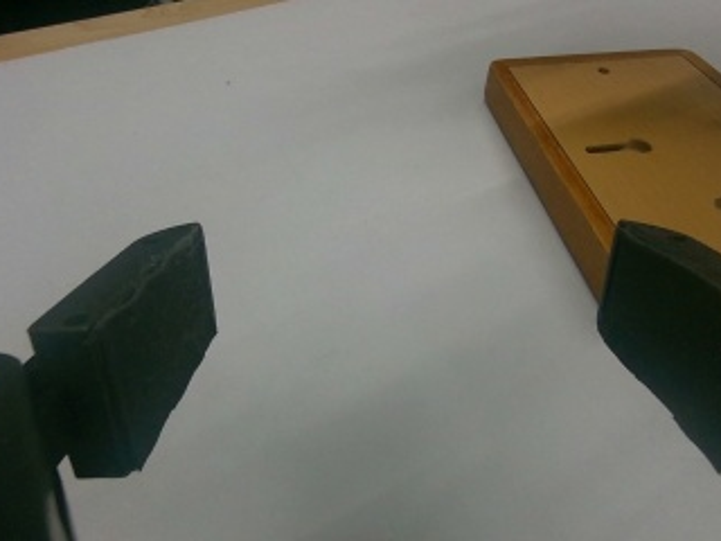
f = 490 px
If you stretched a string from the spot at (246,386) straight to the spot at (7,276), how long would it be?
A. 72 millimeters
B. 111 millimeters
B

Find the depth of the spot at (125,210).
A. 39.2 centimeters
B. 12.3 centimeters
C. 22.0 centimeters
C

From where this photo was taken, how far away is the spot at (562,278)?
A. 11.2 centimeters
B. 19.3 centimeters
B

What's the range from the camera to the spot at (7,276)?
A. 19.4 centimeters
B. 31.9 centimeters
A

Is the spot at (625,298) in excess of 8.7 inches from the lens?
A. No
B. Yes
A

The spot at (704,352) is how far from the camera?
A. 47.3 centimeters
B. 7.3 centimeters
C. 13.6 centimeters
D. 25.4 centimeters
B

